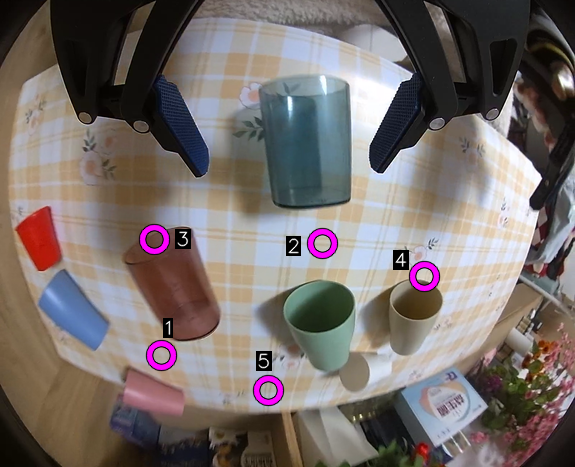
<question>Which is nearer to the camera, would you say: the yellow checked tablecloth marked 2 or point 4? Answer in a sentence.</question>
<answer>That would be the yellow checked tablecloth marked 2.</answer>
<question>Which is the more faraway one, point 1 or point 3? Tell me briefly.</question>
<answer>Looks like point 1.</answer>
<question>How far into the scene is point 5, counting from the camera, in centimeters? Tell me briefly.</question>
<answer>Looks like 30.9 cm.</answer>
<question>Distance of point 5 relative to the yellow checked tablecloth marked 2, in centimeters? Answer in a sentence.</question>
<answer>It comes to 28.5 cm.</answer>
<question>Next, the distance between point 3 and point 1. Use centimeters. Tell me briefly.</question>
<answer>Roughly 20.2 cm in a straight line.</answer>
